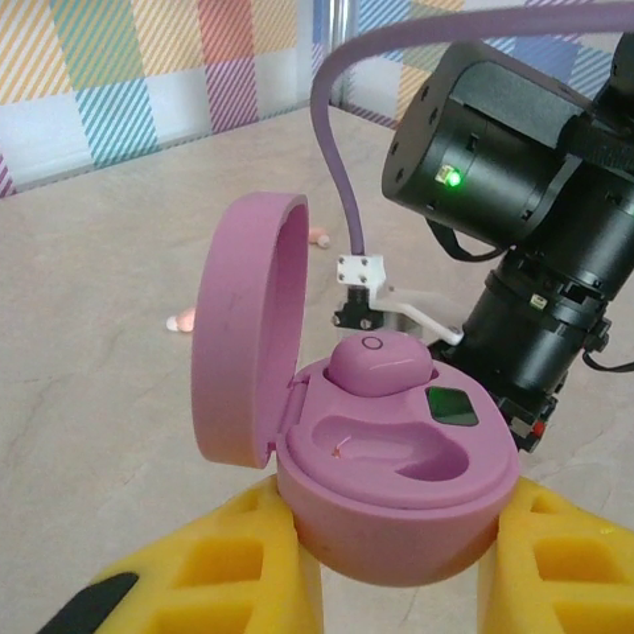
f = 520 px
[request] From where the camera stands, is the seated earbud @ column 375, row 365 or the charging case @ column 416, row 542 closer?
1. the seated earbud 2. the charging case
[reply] 2
